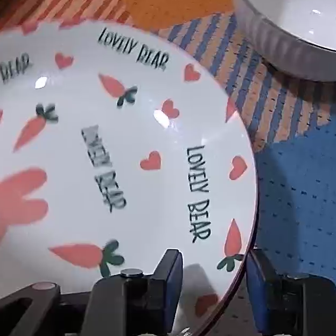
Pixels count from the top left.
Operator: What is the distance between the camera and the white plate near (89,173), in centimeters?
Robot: 22.6 cm
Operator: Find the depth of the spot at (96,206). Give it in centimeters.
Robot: 21.7 cm
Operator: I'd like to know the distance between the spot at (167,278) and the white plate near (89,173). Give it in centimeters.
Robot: 12.9 cm
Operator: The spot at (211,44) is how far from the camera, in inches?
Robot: 11.9 in
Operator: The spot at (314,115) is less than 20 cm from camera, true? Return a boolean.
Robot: False
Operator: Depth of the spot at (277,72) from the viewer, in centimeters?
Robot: 29.3 cm
